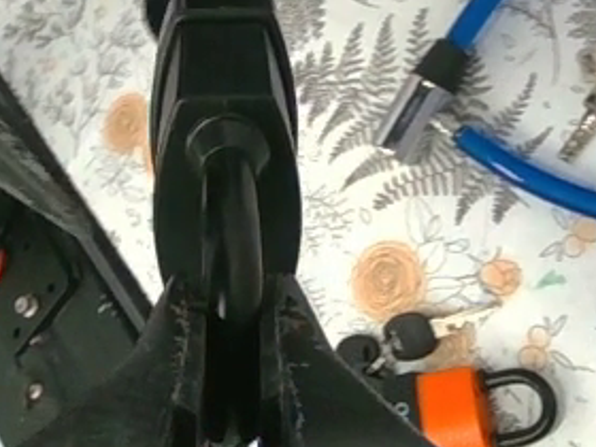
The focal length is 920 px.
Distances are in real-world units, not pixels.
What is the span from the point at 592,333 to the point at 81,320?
11.93 inches

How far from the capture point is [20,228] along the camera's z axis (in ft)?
1.980

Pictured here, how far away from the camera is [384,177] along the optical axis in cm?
46.6

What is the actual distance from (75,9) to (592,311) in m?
0.408

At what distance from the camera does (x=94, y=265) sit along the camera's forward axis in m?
0.563

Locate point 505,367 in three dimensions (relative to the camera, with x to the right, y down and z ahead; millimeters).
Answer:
(90, 63, 415)

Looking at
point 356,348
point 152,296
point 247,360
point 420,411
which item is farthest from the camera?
point 152,296

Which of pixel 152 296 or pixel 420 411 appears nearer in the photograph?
pixel 420 411

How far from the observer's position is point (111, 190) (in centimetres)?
57.4

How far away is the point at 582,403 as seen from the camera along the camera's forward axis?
1.293 feet

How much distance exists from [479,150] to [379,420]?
1.155ft

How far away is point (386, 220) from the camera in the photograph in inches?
18.15

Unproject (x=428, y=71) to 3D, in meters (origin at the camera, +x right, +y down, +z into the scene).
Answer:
(0.061, -0.072, 0.436)

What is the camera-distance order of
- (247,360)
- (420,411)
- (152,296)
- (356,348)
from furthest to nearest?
(152,296)
(356,348)
(420,411)
(247,360)

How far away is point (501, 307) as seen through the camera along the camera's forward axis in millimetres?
421

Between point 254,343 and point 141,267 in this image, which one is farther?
point 141,267

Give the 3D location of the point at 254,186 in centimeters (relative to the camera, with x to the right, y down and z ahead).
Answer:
(-0.7, -0.6, 14.5)

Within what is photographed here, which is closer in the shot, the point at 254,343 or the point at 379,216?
the point at 254,343

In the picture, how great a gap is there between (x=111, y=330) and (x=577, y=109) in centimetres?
29.2

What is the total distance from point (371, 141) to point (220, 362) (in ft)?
1.246

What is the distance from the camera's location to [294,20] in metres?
0.517

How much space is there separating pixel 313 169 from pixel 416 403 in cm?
13.9

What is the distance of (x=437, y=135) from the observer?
454mm
